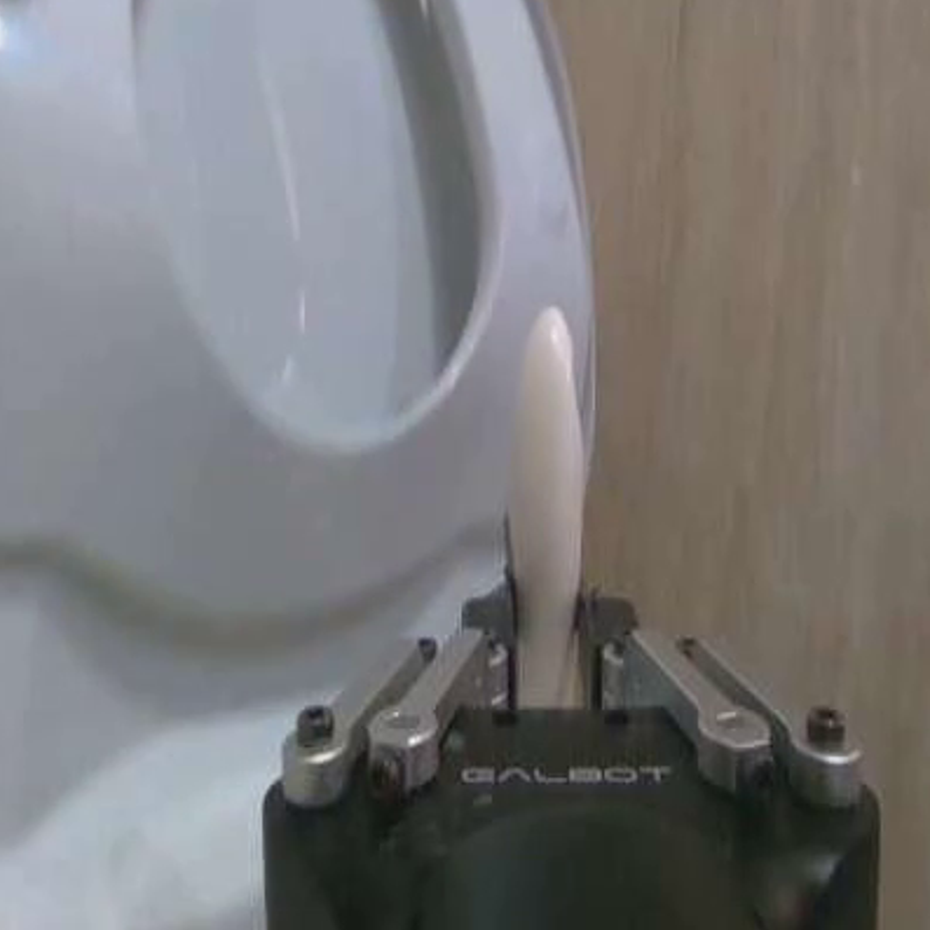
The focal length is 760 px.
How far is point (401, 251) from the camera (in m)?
0.465
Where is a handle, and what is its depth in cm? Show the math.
Pixel: (551, 476)
Opposite edges: (509, 507), (584, 507)
Size in pixels = 584 - 509 = 75 px
True size ≈ 2.1 cm
Distance from the camera = focal length × true size / size in pixels = 760 × 2.1 / 75 = 21.3 cm
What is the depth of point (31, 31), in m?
0.253
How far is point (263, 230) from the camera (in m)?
0.400
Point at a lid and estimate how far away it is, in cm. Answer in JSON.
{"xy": [19, 350], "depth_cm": 24.4}
